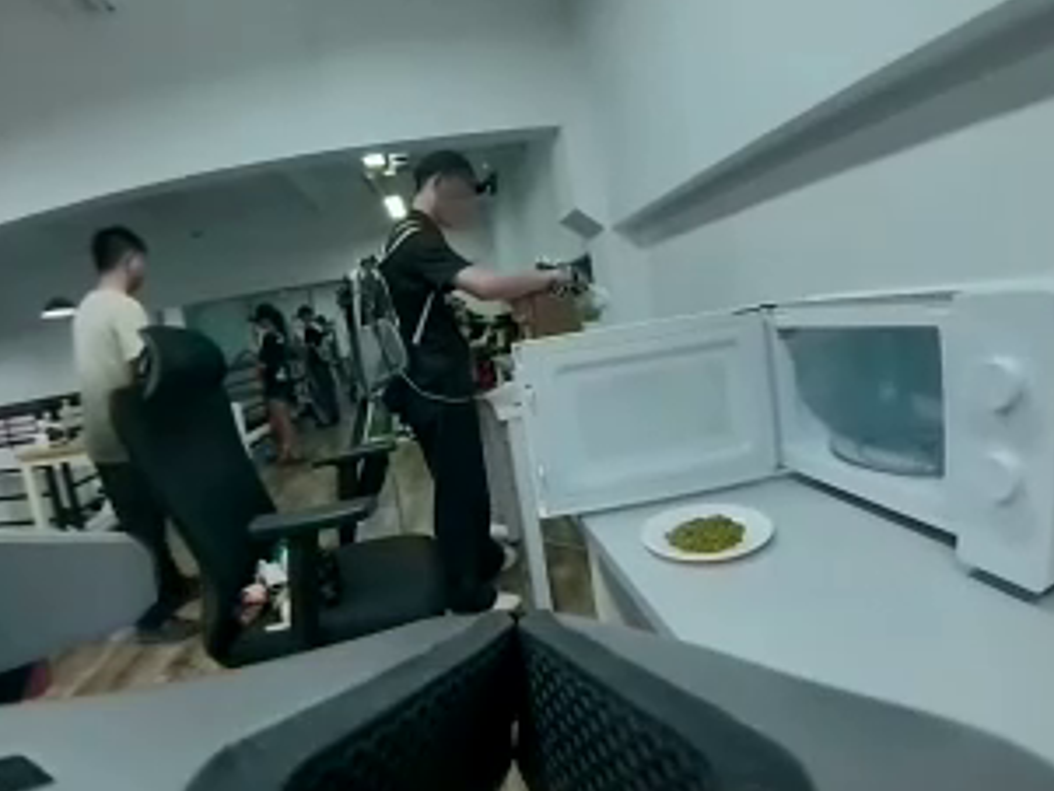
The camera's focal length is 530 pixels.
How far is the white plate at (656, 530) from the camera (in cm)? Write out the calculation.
True span ≈ 15.2 cm
Edge pixels: (642, 533), (772, 533)
Span in pixels = 772 - 642 = 130 px
Depth = focal length · true span / span in pixels = 530 · 15.2 / 130 = 62.0 cm
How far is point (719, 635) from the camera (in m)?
0.407
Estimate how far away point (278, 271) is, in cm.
490.8
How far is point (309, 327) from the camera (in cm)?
457.7
